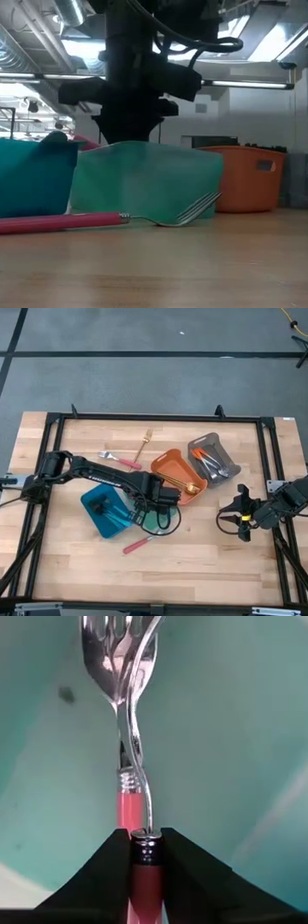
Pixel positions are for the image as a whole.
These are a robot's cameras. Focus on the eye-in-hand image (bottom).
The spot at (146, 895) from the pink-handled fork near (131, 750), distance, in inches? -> Roughly 1.8 in
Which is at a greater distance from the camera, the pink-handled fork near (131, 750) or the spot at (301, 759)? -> The spot at (301, 759)
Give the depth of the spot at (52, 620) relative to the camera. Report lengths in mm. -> Roughly 129 mm
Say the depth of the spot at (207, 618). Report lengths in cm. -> Roughly 12.7 cm
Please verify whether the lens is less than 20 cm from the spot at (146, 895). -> Yes
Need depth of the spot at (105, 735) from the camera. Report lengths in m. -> Roughly 0.142 m
